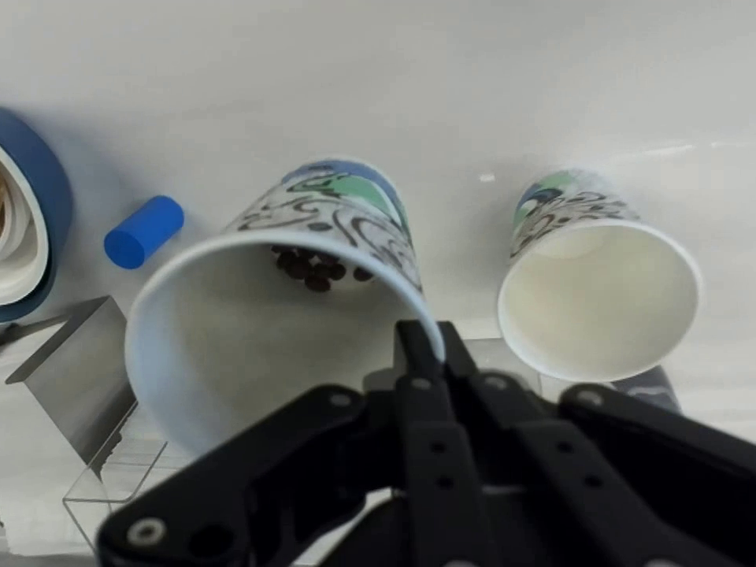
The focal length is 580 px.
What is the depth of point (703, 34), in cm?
29.7
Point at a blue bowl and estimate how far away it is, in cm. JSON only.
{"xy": [46, 189], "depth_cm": 39.0}
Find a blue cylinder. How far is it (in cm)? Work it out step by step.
Location: (143, 231)
Opposite edges: (130, 216), (159, 248)
Span in pixels = sqrt((159 - 130)^2 + (248 - 216)^2) = 43 px
Physical span ≈ 2.8 cm
Distance from the camera = focal length * physical span / span in pixels = 580 * 2.8 / 43 = 37.8 cm
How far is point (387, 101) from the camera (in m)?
0.35
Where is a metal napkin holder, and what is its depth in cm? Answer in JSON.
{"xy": [68, 386], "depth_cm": 43.5}
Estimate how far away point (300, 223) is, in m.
0.15
